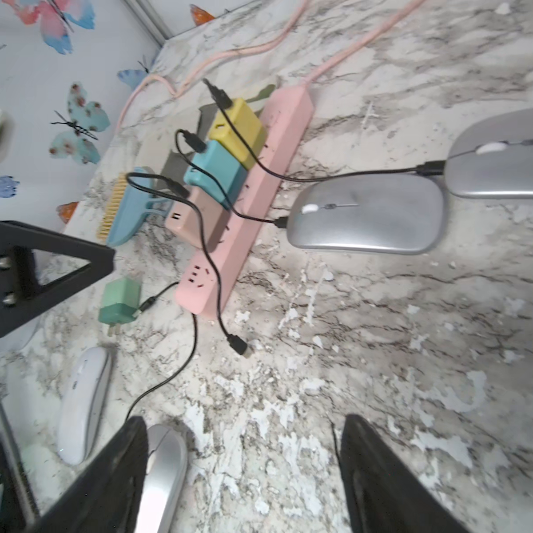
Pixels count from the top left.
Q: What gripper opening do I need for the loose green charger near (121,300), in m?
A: 0.04m
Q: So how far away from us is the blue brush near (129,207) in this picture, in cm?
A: 44cm
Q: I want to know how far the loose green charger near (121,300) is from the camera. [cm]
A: 34cm
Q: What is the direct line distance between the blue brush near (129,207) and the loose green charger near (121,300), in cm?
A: 16cm
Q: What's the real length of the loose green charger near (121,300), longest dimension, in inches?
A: 3in
